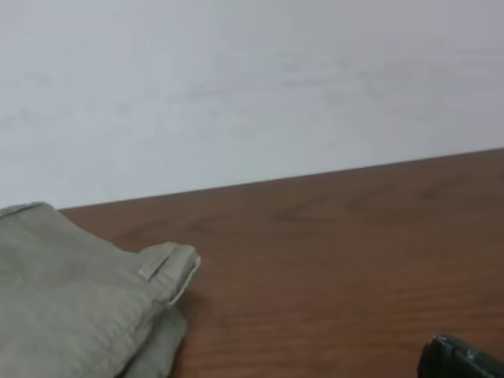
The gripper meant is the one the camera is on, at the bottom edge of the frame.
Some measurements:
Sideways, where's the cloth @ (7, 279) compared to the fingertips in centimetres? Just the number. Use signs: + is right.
-14

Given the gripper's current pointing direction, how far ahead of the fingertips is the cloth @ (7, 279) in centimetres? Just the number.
19

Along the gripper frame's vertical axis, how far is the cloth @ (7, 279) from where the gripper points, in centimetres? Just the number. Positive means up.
-12

